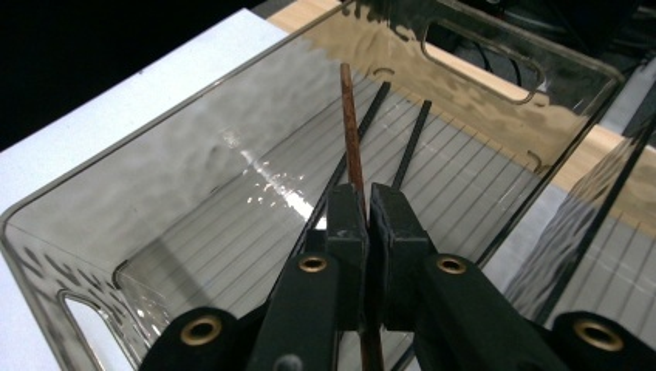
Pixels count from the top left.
* **the spot at pixel <64, 303> z distance from camera:** 13.5 centimeters
* **the spot at pixel <396, 27> depth beyond the spot at pixel <39, 224>:** 10.0 centimeters
* **estimated depth of the spot at pixel <449, 102>:** 25.6 centimeters
* **the spot at pixel <557, 96> camera distance:** 19.7 centimeters
* **the spot at pixel <531, 48> distance from lens:** 19.1 centimeters
* **the spot at pixel <636, 147> distance to camera:** 14.8 centimeters
